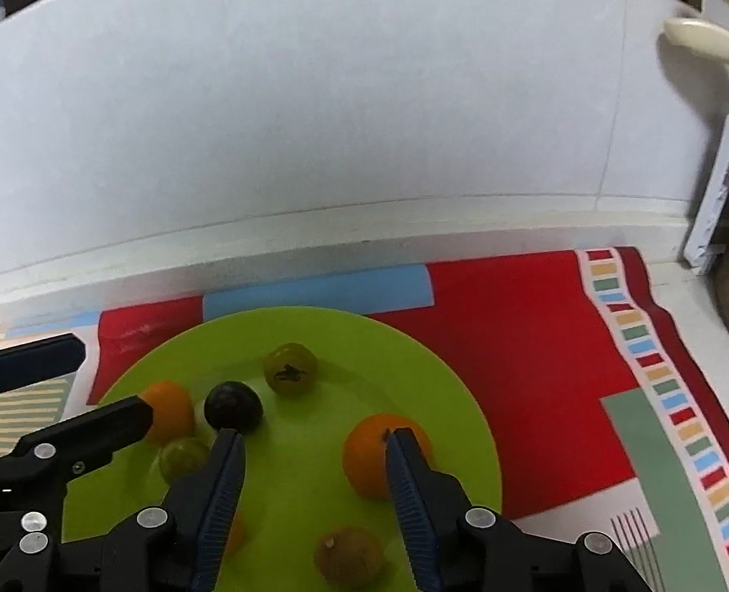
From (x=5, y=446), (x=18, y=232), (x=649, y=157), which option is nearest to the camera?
(x=5, y=446)

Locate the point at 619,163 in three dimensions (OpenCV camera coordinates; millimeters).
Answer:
(211, -111, 281)

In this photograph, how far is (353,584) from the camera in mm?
136

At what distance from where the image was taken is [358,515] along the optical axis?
0.172 metres

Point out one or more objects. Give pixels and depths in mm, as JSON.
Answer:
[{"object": "lime green plate", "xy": [450, 390], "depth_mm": 210}, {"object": "dark plum", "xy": [232, 405], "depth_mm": 195}, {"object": "mat", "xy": [544, 323], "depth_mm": 265}, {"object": "orange", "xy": [172, 411], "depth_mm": 188}, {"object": "brownish fruit", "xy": [350, 555], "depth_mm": 139}]

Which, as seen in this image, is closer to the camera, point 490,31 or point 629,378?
point 490,31

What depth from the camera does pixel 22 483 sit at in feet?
0.240

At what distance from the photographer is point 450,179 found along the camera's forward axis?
275 millimetres

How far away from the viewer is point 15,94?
6.65 inches

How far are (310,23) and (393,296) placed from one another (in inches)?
7.13

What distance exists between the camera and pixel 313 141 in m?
0.244

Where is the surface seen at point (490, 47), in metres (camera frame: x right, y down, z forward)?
(0.082, -0.155, 0.217)

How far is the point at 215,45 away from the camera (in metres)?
0.192

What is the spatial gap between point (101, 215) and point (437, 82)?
24.0 cm

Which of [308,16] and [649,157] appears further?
[649,157]

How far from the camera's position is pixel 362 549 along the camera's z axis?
0.140 metres

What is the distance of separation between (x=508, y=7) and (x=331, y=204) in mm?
180

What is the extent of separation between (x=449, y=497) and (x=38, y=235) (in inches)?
12.48
